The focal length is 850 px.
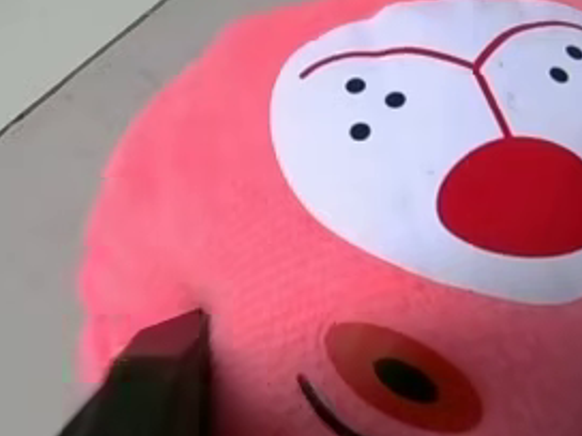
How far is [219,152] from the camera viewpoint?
0.096 meters

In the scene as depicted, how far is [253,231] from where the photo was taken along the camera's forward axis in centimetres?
8.9

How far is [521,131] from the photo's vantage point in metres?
0.088

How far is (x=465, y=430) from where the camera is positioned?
0.255 feet

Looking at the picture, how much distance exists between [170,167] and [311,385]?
3.3 cm

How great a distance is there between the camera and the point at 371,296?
0.265 ft

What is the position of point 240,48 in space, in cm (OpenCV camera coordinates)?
(-0.6, -2.1, 10.5)

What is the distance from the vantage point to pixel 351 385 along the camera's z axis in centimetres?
8.0

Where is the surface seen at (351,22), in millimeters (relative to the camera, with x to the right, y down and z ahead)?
(7, -23, 103)

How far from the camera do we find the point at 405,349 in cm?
7.9

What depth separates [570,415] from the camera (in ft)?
0.264

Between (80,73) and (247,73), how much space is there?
70 mm

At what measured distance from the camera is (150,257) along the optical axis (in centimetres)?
10.1

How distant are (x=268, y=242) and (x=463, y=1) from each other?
39 millimetres

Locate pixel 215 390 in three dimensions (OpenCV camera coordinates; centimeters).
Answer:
(-0.8, 1.8, 8.8)

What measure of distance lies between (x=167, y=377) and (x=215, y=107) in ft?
0.115

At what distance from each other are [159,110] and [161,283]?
0.022 meters
